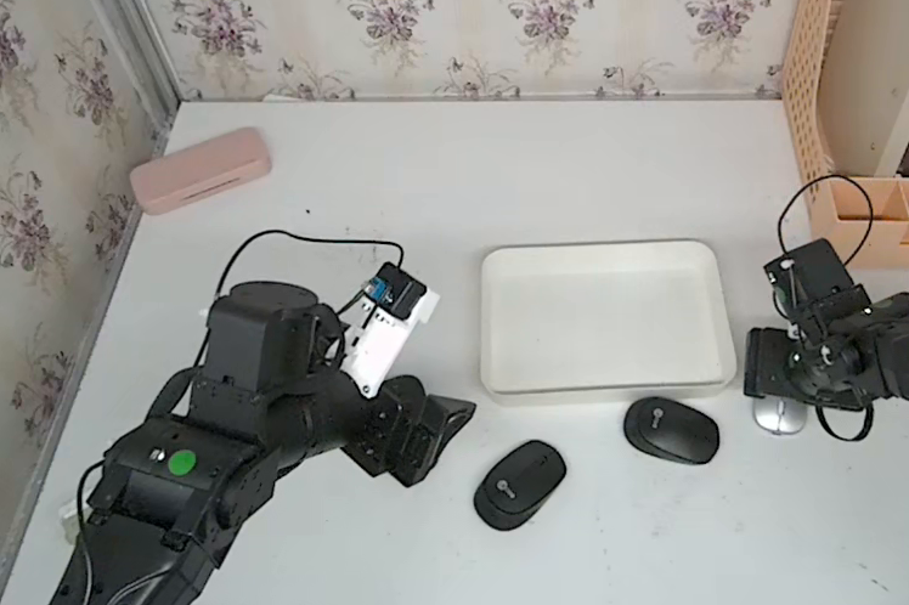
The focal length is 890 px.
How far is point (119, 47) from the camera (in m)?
1.141
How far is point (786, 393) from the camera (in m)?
0.847
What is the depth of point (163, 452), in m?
0.510
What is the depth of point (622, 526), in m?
0.859
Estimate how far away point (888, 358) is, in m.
0.649
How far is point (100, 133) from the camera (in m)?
1.104
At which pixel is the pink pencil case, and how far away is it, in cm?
(181, 175), 111.5 cm
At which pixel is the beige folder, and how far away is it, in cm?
(887, 29), 100.3 cm
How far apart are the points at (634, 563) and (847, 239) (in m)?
0.428
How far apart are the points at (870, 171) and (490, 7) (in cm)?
52.1
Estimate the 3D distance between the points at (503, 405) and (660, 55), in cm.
53.9
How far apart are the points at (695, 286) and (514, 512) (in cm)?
33.6
